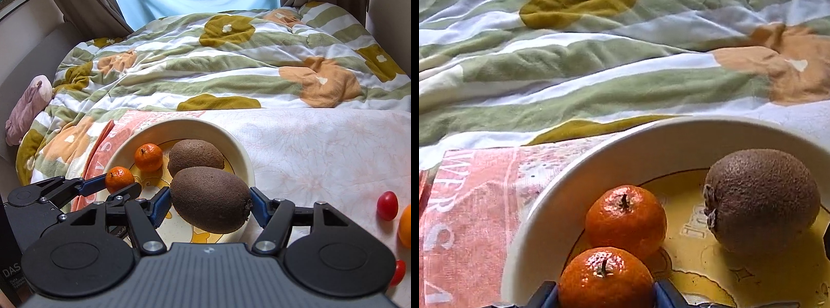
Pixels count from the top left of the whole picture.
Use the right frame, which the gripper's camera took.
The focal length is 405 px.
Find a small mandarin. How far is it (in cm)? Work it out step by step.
Pixel: (626, 222)
Endpoints: (589, 209), (665, 232)
Size in pixels = sqrt((665 - 589)^2 + (232 - 209)^2) = 79 px
Actual size: about 3.8 cm
Distance from the camera = focal length * actual size / size in pixels = 405 * 3.8 / 79 = 19.5 cm
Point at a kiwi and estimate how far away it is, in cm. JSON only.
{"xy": [763, 201], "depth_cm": 17.2}
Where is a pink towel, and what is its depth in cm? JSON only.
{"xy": [463, 224], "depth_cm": 23.5}
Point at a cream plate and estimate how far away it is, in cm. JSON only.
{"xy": [723, 138], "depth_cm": 22.5}
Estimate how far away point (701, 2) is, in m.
0.681
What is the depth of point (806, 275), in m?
0.185
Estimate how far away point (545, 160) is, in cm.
28.1
